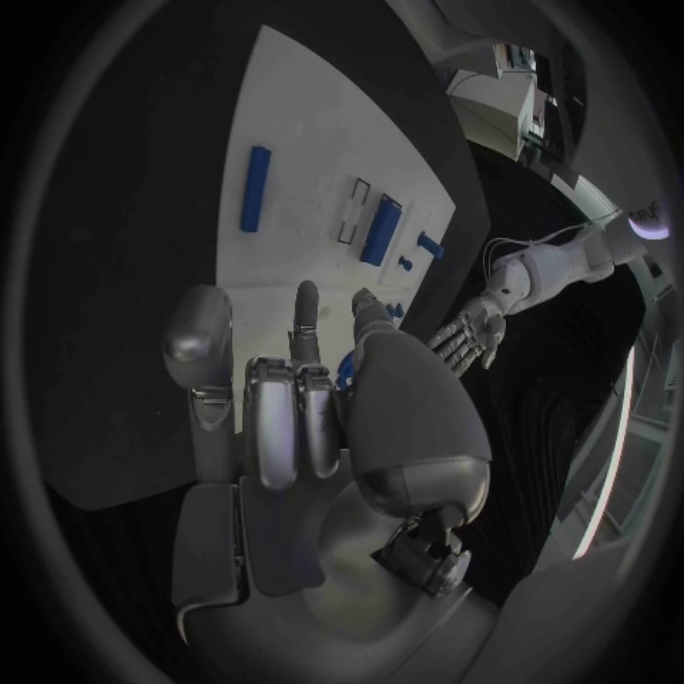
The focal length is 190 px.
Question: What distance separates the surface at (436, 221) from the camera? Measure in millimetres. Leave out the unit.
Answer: 295

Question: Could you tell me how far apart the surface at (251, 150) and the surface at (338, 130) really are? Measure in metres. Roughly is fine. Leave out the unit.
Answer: 0.08

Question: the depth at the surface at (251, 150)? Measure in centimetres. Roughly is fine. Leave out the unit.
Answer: 10

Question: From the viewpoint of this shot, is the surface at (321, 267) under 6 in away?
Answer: nope

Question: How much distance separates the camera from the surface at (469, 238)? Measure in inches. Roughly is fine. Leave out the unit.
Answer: 18

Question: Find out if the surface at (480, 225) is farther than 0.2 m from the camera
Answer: yep

